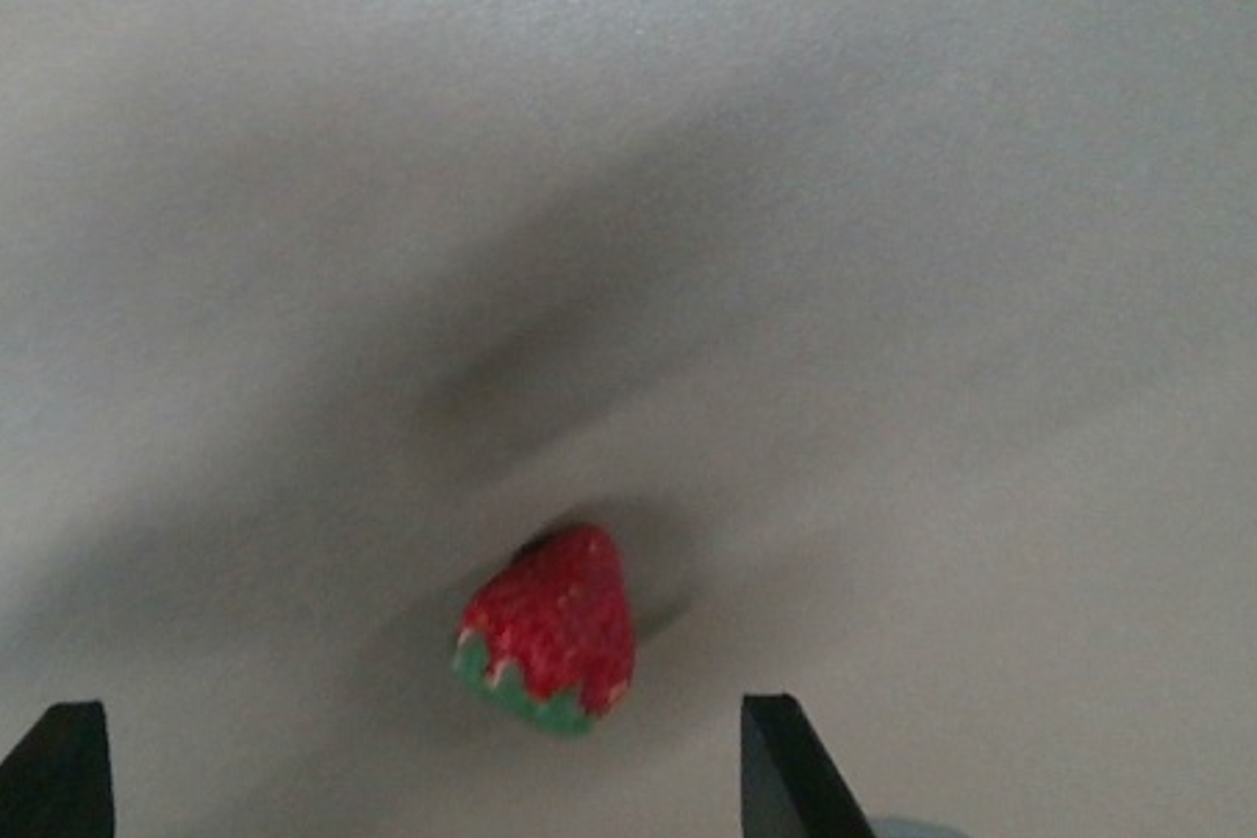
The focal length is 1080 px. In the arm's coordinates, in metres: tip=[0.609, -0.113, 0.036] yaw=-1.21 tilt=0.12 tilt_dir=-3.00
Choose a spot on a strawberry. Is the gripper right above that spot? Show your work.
Strawberry: at (542, 647)
Where the gripper would land: (444, 587)
Offset right in the image ≈ 0.018 m
Offset up in the image ≈ 0.002 m
Image right, in the arm's axes = (cos(yaw), sin(yaw)) = (cos(-1.21), sin(-1.21)) = (0.353, -0.936)
Image up, in the arm's axes = (-sin(yaw), cos(yaw)) = (0.936, 0.353)
Move = offset right · image right + offset up · image up = 0.018 · (0.353, -0.936) + 0.002 · (0.936, 0.353) = (0.008, -0.016) m
New position = tip + move = (0.609, -0.113) + (0.008, -0.016) = (0.617, -0.129) m
Distance to move = √(0.008² + (-0.016)²) = 0.018 m
Lined up (within 0.02 m)? 0.018 < 0.02, so yes
